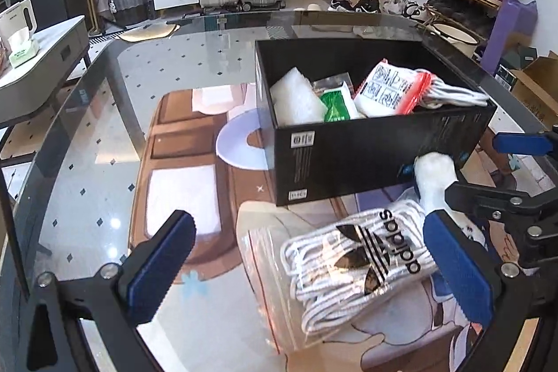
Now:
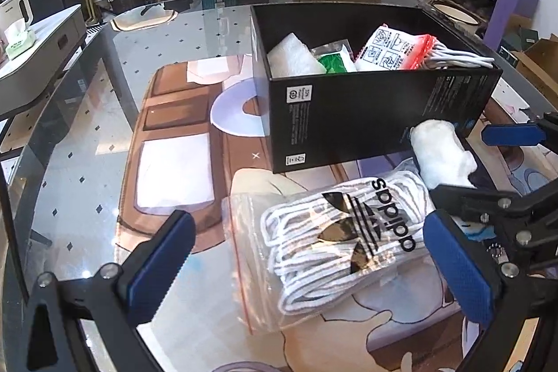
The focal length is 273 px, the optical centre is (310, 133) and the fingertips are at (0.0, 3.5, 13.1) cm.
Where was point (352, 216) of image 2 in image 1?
[364, 245]
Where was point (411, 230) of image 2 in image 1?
[415, 255]
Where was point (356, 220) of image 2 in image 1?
[367, 248]
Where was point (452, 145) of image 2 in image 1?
[449, 174]
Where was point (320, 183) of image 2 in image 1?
[321, 215]
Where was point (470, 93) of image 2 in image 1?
[465, 129]
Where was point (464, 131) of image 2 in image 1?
[459, 163]
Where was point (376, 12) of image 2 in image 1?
[376, 46]
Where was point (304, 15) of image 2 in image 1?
[306, 50]
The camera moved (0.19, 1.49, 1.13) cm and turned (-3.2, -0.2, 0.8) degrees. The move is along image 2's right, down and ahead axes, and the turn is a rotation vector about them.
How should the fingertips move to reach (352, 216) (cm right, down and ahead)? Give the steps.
In image 1: (364, 245)
Lens distortion: too large to triangulate
Depth ≈ 13.3 cm
Right of the camera ≈ 2.1 cm
Down from the camera ≈ 4.2 cm
From the fingertips = (right, down, depth) - fingertips = (2.1, 4.2, 13.3) - (0.0, 3.5, 13.1) = (2.1, 0.7, 0.2) cm
Between the fingers? maybe
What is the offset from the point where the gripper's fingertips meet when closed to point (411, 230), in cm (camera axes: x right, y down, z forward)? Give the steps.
In image 1: (415, 255)
Lens distortion: too large to triangulate
Depth ≈ 12.8 cm
Right of the camera ≈ 5.2 cm
Down from the camera ≈ 5.1 cm
From the fingertips = (right, down, depth) - fingertips = (5.2, 5.1, 12.8) - (0.0, 3.5, 13.1) = (5.2, 1.6, -0.3) cm
Between the fingers? no
